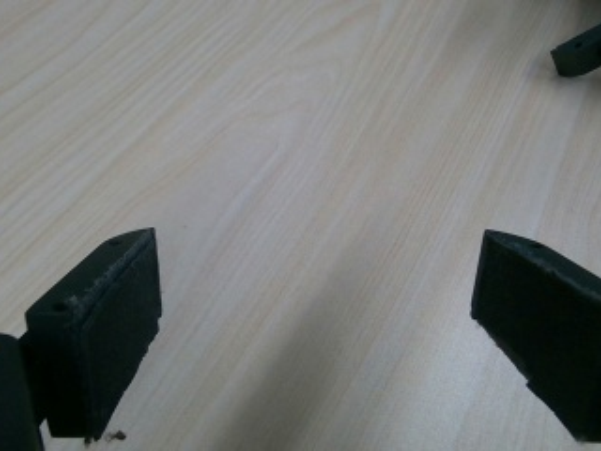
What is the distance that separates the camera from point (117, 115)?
201mm

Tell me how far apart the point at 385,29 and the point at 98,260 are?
0.23m

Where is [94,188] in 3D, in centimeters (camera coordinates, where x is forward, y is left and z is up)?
(18.1, 9.4, 1.7)

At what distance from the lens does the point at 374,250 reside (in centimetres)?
17.9

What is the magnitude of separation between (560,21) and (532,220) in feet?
0.51

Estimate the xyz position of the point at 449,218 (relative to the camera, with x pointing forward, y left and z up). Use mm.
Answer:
(190, -68, 3)

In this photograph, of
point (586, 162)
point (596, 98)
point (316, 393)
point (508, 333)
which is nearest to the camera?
point (508, 333)

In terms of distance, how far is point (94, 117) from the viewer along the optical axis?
199mm

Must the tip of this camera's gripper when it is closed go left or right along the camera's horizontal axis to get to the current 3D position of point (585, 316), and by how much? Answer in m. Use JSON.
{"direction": "right", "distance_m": 0.042}

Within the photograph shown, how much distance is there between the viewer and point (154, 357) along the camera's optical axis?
15.1 cm

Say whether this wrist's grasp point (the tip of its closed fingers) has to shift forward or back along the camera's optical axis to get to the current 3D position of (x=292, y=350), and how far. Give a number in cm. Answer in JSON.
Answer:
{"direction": "forward", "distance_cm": 4.4}

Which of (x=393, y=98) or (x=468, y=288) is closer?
(x=468, y=288)

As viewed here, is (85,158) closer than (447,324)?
No

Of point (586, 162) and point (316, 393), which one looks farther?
point (586, 162)

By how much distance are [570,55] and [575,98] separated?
2.4 centimetres

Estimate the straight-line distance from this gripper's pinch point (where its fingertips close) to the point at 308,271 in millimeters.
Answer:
61

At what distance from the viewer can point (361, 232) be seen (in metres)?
0.18

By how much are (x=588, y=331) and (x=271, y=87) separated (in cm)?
18.5

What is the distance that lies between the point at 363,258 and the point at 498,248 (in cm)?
9.1

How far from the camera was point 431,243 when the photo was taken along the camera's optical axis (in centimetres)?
18.3

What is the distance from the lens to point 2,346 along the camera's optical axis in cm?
5.9

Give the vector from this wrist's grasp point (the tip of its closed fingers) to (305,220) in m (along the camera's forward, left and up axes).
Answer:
(0.070, 0.003, 0.009)

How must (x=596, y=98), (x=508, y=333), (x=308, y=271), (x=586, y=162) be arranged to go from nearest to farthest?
(x=508, y=333) < (x=308, y=271) < (x=586, y=162) < (x=596, y=98)

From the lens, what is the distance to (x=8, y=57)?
21.3 cm

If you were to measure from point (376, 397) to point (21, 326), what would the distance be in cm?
13.9

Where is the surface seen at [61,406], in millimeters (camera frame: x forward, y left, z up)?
(64, 39, -29)

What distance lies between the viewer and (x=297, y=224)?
0.18 m
